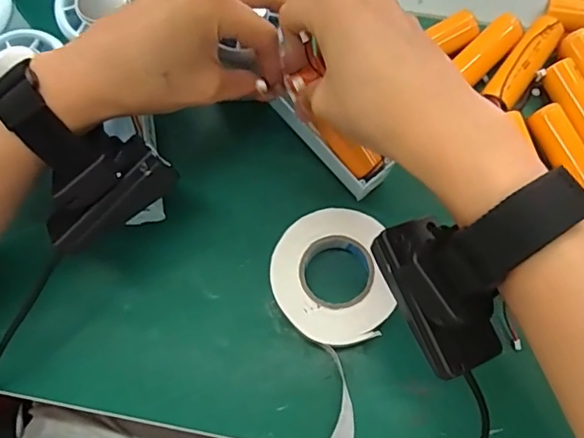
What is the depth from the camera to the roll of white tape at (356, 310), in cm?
31.5
